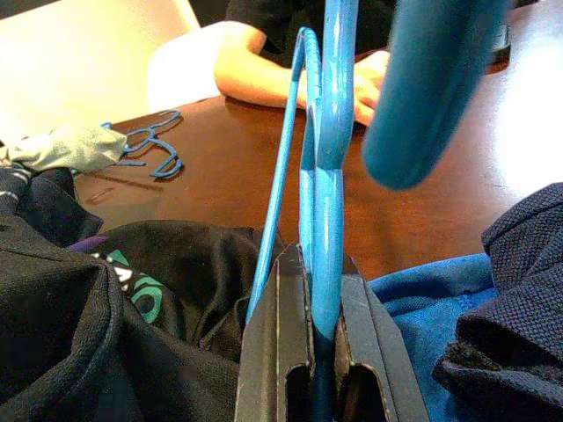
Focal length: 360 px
**What's the depth to the surface at column 234, row 310?
Options: 0.295 m | 0.197 m**
0.197 m

**What's the depth to the surface at column 335, row 277?
Options: 0.036 m | 0.073 m | 0.009 m | 0.018 m**
0.073 m

**What's the depth to the surface at column 332, row 130?
Options: 0.152 m | 0.075 m | 0.107 m | 0.217 m**
0.075 m

**What's the depth to the surface at column 60, row 296?
Options: 0.135 m | 0.293 m**
0.135 m

**What's the depth to the surface at column 448, row 317?
Options: 0.171 m | 0.352 m**
0.171 m

**What's the depth to the surface at column 164, row 319?
Options: 0.128 m | 0.207 m**
0.207 m

